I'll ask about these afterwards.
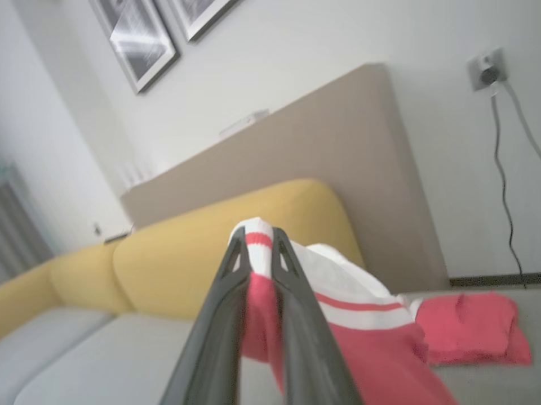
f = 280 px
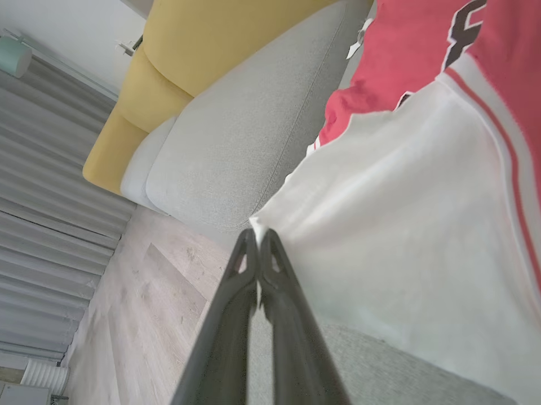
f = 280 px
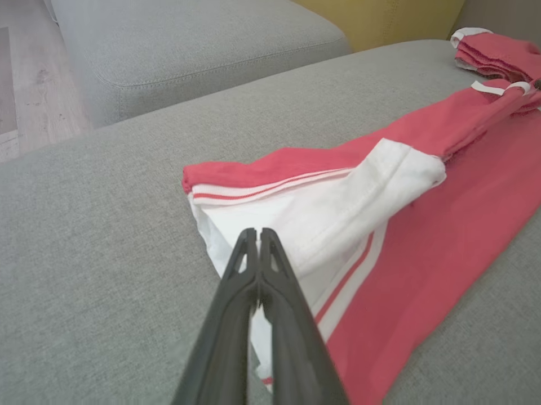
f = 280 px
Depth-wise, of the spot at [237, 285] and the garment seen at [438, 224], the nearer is the spot at [237, 285].
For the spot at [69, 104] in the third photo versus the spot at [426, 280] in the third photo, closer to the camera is the spot at [426, 280] in the third photo.
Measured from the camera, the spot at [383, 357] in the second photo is 0.17 meters away.
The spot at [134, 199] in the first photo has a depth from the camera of 1.40 meters.
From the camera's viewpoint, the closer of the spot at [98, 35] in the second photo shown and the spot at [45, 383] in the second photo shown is the spot at [98, 35] in the second photo shown.
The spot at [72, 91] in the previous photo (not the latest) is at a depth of 2.81 meters.
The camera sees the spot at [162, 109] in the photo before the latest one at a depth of 1.73 meters.
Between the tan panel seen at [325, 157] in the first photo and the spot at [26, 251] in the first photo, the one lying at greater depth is the spot at [26, 251] in the first photo.
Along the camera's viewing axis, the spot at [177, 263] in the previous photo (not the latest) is 1.50 meters out.
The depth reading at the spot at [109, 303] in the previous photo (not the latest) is 2.24 meters.
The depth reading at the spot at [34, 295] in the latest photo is 0.16 meters.
